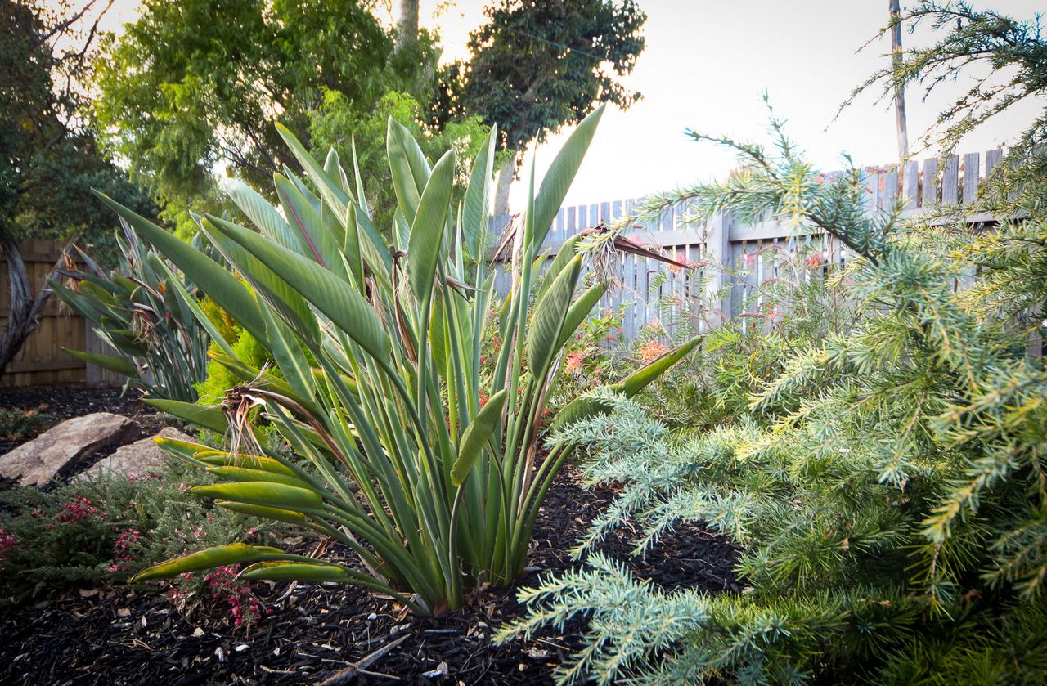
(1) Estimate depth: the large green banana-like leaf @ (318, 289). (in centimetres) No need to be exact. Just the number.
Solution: 198
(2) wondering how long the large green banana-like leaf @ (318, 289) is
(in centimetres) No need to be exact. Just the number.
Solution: 52
